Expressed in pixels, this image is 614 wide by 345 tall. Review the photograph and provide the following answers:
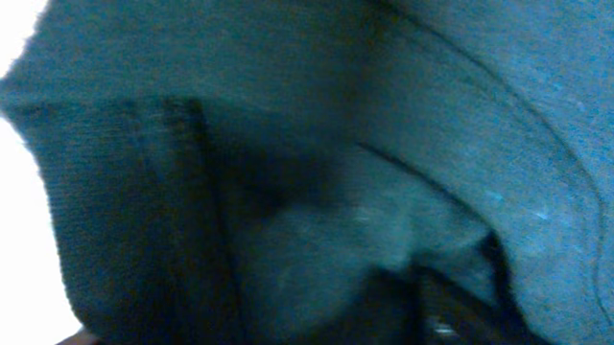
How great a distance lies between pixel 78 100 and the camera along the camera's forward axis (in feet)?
0.264

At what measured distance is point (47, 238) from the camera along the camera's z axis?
0.305 ft

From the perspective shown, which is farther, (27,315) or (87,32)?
(27,315)

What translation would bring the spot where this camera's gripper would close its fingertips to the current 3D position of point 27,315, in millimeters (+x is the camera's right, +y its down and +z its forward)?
(-87, 11, 2)

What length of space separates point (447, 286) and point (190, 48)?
0.302ft

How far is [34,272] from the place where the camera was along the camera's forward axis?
0.311 feet

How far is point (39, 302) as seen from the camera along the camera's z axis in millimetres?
97

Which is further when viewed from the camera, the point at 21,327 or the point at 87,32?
the point at 21,327

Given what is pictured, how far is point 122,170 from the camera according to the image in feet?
0.270

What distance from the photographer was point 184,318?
0.082 metres

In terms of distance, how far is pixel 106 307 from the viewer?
74 mm

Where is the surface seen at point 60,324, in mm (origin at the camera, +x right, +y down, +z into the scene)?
(-78, 49, 99)

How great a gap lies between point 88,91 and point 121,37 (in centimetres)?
1.6

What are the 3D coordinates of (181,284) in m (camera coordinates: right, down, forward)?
(-0.034, 0.032, 0.087)

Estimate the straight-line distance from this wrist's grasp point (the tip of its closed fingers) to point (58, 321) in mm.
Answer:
80

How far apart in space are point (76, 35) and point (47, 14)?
1.1cm

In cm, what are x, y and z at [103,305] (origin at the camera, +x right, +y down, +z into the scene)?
(-4.8, 3.2, 7.4)

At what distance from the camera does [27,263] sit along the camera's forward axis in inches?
3.69

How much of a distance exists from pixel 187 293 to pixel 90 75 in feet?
0.204

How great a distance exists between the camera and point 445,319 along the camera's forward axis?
0.259 ft
